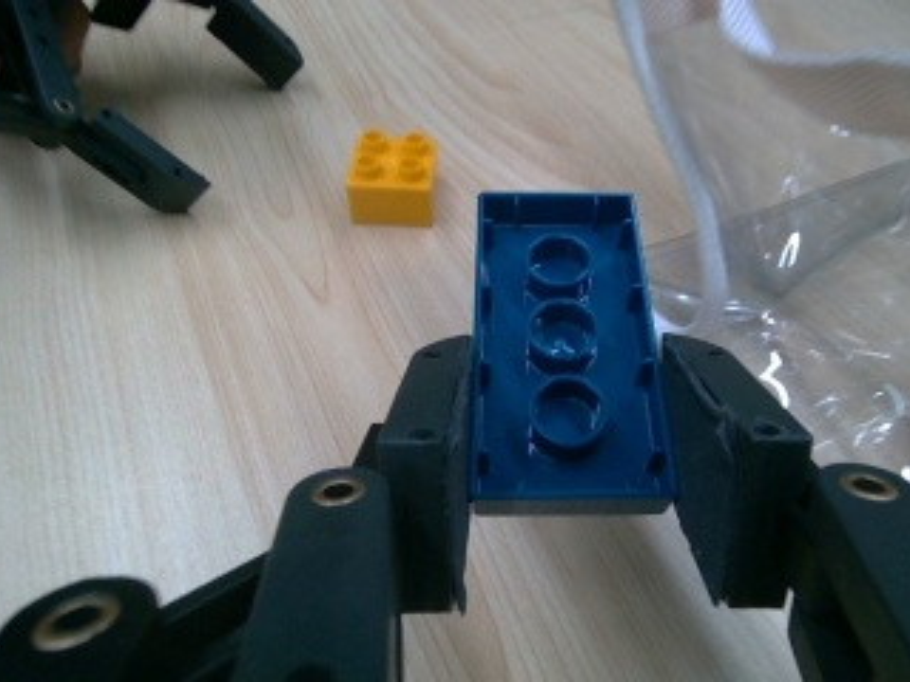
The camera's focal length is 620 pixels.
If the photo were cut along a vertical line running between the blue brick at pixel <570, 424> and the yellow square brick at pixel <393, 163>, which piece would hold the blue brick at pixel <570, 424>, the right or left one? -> Right
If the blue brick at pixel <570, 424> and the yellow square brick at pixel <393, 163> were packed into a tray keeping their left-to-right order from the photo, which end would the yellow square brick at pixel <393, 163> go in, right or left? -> Left
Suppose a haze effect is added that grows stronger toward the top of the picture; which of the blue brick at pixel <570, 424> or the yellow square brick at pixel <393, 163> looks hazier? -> The yellow square brick
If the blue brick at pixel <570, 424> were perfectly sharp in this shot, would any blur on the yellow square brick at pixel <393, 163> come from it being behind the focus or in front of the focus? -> Behind the focus
